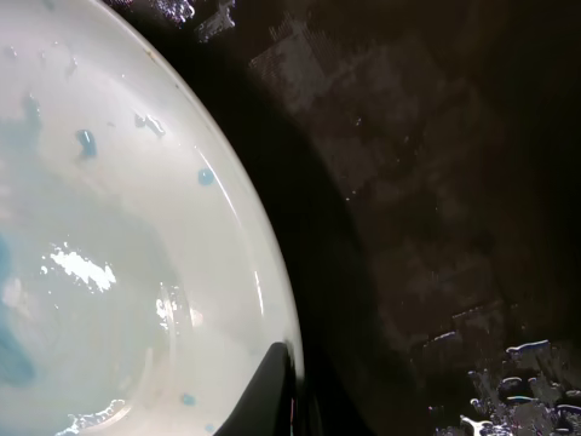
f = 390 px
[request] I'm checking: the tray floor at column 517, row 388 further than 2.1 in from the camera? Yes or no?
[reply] Yes
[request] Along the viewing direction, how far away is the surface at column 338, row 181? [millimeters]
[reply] 88 mm
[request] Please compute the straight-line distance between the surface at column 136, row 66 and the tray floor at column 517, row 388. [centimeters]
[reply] 11.5 cm
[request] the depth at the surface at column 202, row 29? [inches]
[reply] 3.4 in
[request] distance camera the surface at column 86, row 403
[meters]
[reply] 0.116 m
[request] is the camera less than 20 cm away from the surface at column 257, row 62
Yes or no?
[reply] Yes
